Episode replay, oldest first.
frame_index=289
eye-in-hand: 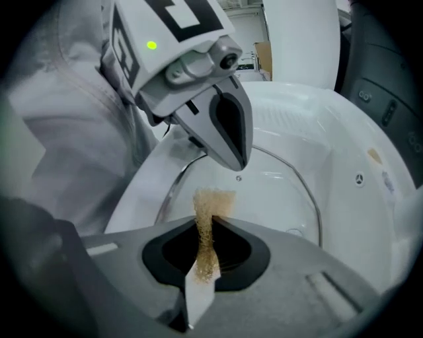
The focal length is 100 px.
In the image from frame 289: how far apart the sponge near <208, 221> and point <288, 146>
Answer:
Roughly 223 millimetres in a straight line.
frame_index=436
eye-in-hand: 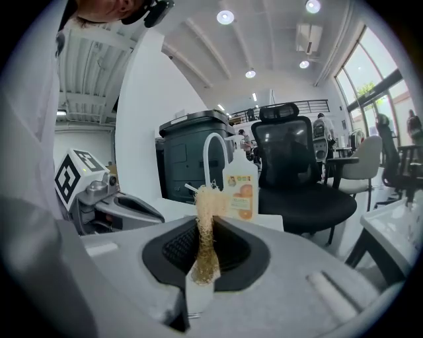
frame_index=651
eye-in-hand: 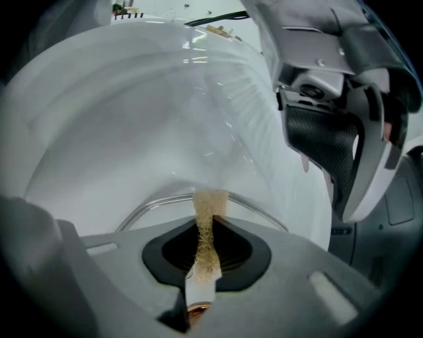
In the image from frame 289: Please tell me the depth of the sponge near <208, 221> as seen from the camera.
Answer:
That's 99 millimetres.
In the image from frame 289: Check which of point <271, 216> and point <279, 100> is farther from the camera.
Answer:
My answer is point <279, 100>.
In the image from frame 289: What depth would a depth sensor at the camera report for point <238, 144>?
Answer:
I'd say 123 millimetres.
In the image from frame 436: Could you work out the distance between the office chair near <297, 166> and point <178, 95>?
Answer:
Around 2774 millimetres.
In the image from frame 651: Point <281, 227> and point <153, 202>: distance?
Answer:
Straight line: 254 millimetres.
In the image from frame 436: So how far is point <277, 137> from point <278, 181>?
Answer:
Around 366 millimetres.
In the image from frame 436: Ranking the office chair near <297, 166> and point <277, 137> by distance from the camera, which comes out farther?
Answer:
point <277, 137>
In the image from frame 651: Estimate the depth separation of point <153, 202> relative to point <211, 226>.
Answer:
By about 49 millimetres.
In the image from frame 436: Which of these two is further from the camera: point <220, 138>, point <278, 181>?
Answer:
The farther one is point <278, 181>.
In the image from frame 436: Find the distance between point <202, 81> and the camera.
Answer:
Depth: 4633 millimetres.
